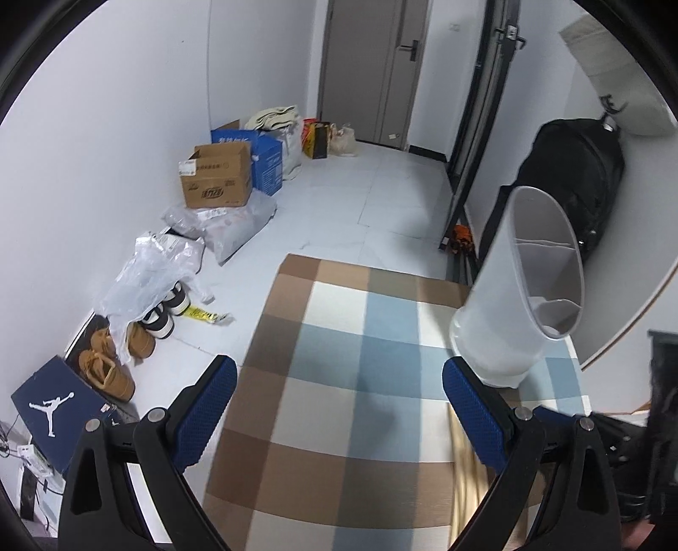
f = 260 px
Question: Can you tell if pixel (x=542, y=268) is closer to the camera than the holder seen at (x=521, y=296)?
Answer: No

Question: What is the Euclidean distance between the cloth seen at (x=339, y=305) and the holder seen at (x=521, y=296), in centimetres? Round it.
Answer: My estimate is 19 centimetres.

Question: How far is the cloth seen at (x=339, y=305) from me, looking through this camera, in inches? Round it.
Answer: Close to 12 inches.

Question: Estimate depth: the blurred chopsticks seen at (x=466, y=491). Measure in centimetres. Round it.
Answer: Around 16 centimetres.

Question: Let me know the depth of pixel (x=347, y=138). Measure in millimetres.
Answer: Depth: 1719 millimetres.

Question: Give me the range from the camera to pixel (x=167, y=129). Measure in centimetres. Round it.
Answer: Maybe 69 centimetres.

